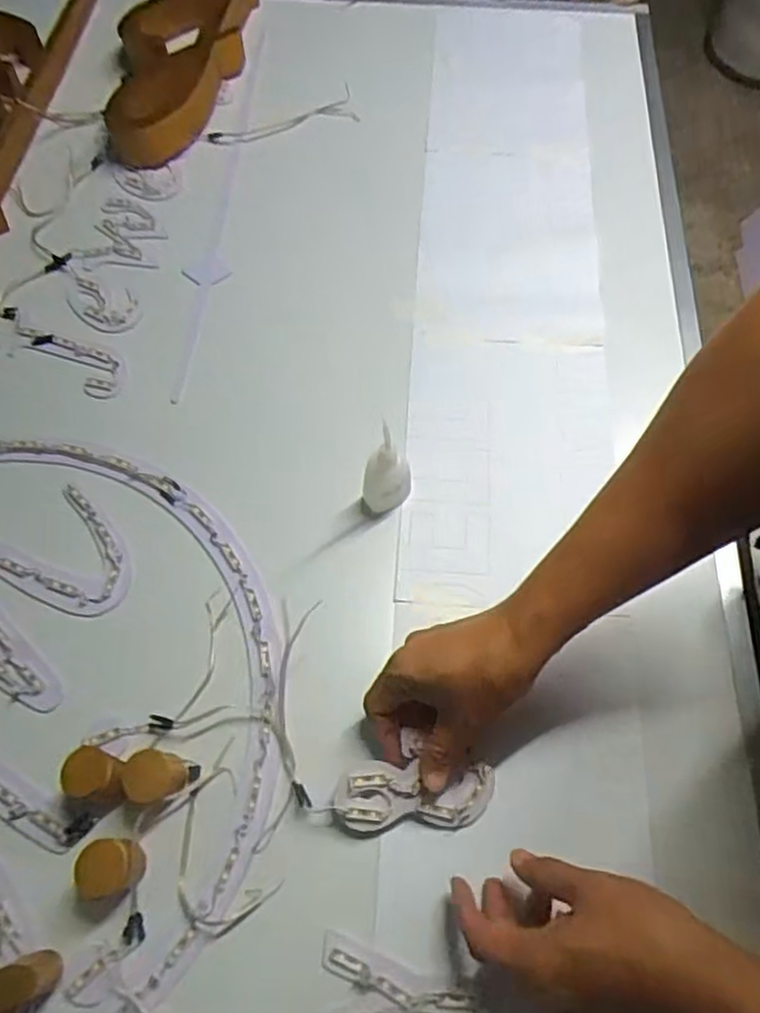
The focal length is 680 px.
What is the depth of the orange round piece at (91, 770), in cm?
48.0
